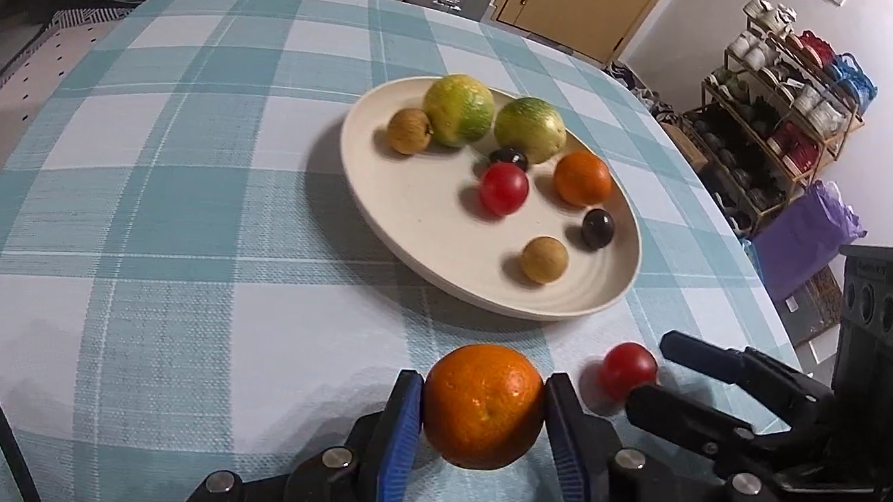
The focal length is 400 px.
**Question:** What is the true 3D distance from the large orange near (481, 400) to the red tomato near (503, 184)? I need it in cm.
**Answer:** 14.0 cm.

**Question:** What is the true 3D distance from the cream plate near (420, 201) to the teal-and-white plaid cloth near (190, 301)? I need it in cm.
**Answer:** 13.2 cm.

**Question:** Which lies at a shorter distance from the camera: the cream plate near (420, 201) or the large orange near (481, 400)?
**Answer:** The large orange.

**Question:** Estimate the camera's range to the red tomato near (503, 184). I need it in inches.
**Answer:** 8.6 in.

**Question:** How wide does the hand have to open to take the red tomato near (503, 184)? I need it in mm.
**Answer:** 28 mm.

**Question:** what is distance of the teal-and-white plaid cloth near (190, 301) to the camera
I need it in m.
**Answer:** 0.134 m.

